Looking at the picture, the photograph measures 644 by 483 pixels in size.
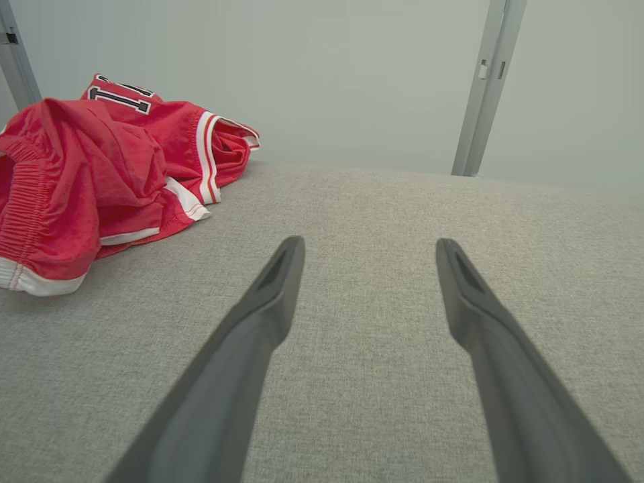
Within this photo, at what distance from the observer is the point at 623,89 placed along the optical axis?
2.040 ft

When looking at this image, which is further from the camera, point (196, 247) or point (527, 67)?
point (527, 67)

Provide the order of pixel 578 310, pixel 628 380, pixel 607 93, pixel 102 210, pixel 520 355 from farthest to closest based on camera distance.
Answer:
pixel 607 93
pixel 102 210
pixel 578 310
pixel 628 380
pixel 520 355

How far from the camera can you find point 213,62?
2.293ft

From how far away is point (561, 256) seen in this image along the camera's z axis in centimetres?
28.7

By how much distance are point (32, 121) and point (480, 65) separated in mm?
724

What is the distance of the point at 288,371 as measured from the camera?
0.207 metres

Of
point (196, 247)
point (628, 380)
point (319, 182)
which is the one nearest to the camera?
point (628, 380)

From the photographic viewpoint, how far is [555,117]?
0.680 meters

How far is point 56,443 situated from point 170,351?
6.8cm

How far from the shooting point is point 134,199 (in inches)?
10.91

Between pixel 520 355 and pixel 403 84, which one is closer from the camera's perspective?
pixel 520 355

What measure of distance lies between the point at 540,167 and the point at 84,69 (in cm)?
107.1

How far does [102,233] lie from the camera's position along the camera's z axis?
10.96 inches

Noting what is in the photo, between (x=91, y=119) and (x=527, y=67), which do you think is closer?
(x=91, y=119)

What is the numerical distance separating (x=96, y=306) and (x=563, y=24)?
2.856 feet

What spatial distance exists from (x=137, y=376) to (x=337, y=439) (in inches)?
4.90

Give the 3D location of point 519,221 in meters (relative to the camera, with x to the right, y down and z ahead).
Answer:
(0.218, -0.022, 0.338)

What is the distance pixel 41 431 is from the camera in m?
0.187

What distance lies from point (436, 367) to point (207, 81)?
74.3 centimetres

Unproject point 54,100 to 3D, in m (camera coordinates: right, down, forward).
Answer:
(-0.178, -0.094, 0.229)

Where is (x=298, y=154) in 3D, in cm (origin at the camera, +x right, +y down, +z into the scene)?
(-5.3, -21.0, 79.6)

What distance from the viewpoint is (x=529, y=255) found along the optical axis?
288 mm
